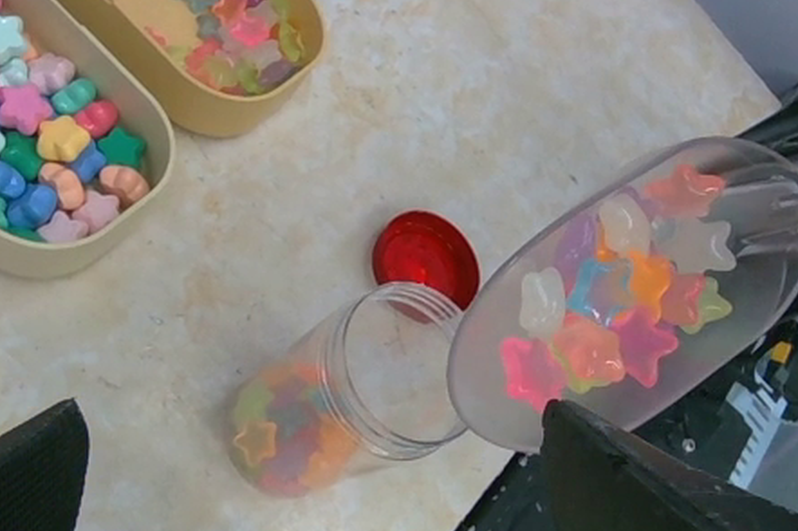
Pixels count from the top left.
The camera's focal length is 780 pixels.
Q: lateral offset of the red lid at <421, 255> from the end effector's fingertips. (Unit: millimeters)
61 mm right
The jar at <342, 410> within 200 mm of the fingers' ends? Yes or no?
yes
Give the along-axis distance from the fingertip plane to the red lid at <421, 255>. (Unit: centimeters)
approx. 23.5 cm
